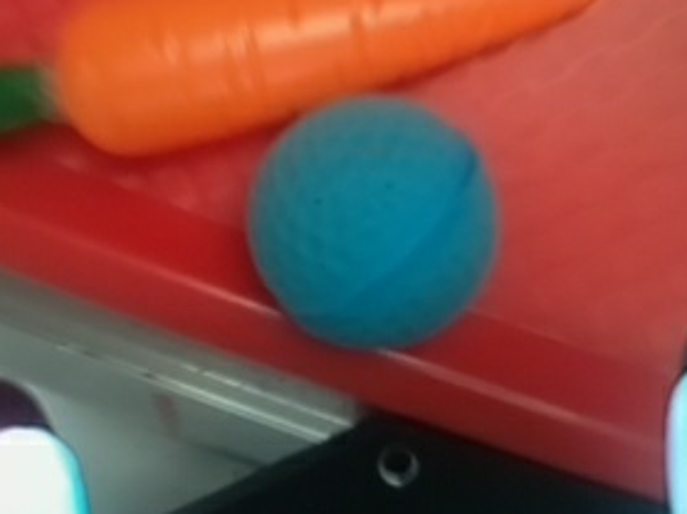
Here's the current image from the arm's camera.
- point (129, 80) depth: 0.14 meters
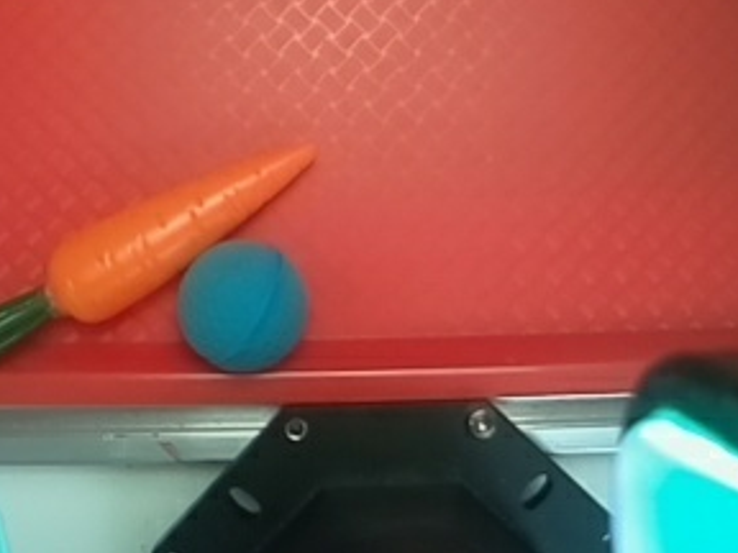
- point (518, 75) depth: 0.29 meters
